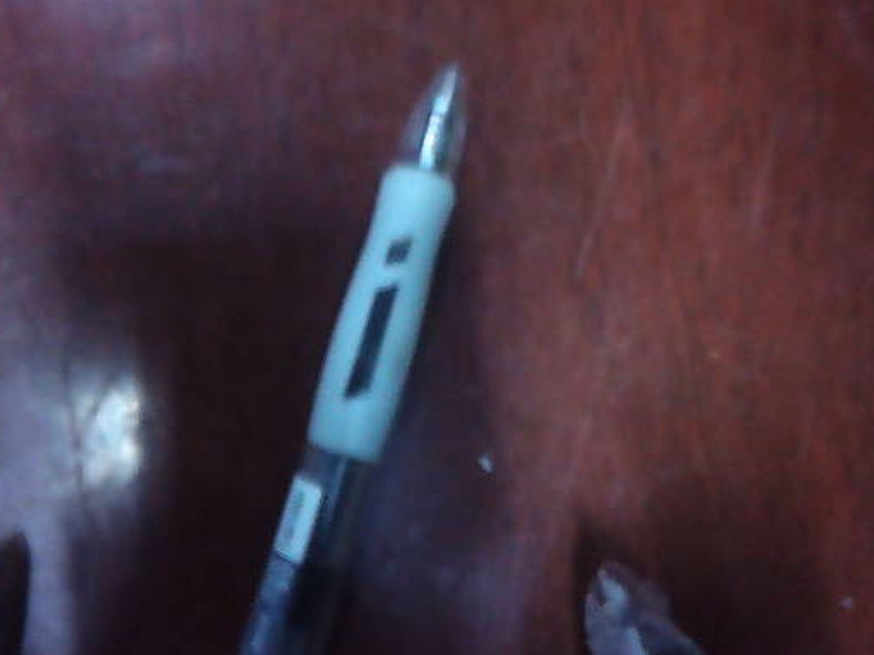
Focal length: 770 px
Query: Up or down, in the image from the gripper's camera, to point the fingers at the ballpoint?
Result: Up from the camera's view.
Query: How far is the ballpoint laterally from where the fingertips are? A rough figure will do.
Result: Should be 1 centimetre right.
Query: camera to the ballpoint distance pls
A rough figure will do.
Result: Its depth is about 10 centimetres.
